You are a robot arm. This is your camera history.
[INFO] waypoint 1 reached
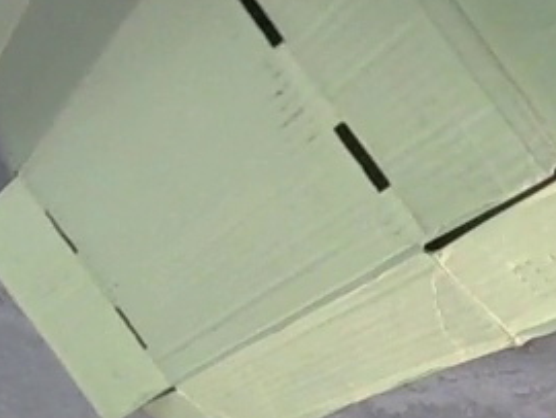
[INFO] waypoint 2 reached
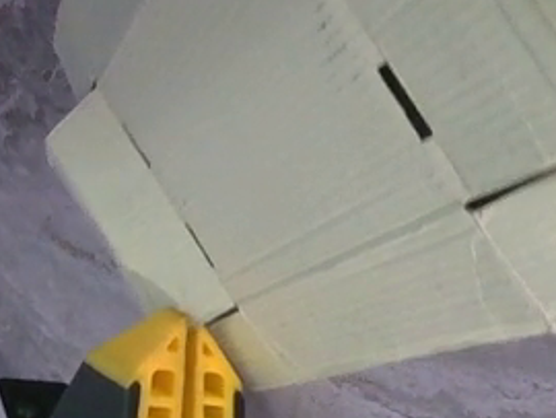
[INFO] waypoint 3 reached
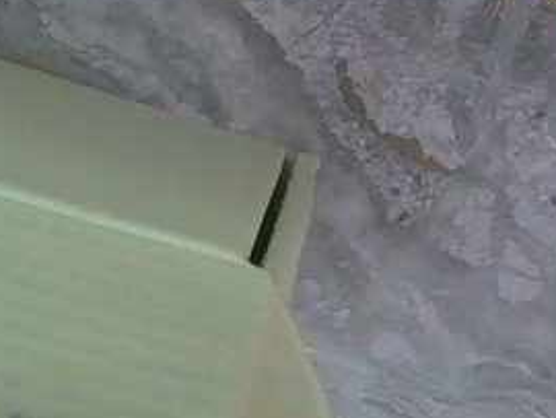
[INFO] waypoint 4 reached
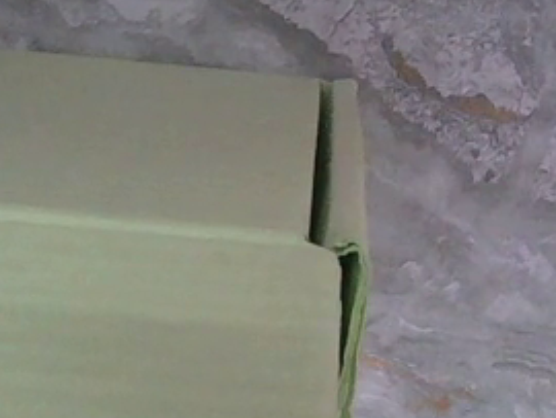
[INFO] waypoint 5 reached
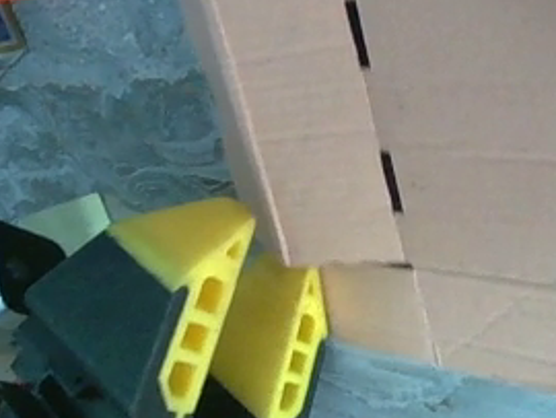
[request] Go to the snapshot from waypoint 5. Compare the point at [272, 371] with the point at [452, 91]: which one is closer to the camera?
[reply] point at [452, 91]
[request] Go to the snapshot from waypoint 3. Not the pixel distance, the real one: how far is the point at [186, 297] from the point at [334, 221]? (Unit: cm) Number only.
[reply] 11.5
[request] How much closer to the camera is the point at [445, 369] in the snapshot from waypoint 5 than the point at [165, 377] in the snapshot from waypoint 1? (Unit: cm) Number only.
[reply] 5.1
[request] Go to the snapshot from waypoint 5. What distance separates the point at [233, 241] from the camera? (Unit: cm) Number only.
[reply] 23.7
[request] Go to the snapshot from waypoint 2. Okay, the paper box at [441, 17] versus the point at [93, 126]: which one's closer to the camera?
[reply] paper box at [441, 17]
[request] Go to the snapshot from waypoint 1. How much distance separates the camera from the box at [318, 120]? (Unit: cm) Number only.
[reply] 20.3
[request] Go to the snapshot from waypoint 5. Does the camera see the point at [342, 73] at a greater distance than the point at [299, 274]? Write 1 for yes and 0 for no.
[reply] 0
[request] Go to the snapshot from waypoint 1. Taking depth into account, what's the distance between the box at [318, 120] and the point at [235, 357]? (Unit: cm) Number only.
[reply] 10.6
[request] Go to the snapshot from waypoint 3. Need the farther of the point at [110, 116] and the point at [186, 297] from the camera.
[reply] point at [110, 116]
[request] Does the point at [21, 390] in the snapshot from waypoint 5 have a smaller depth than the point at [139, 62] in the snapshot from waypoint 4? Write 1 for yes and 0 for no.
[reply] 0
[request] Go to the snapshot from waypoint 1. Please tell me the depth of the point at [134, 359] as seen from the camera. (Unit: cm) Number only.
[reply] 31.2
